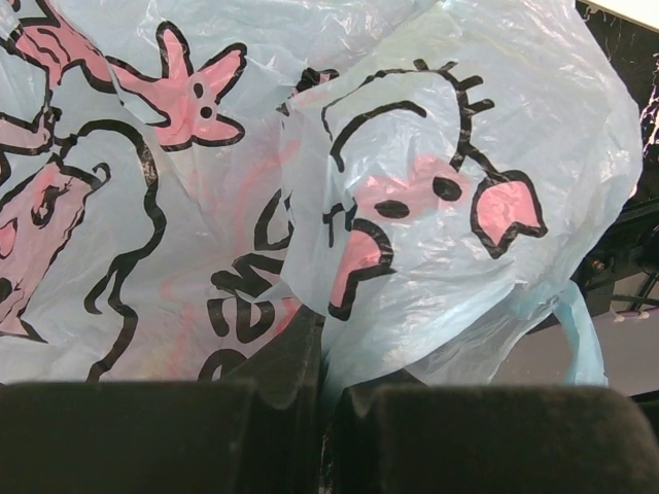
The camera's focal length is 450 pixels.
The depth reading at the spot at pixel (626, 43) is 37.7 cm.
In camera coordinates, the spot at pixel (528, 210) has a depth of 9.9 cm.
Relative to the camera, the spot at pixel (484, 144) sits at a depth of 10.0 cm.
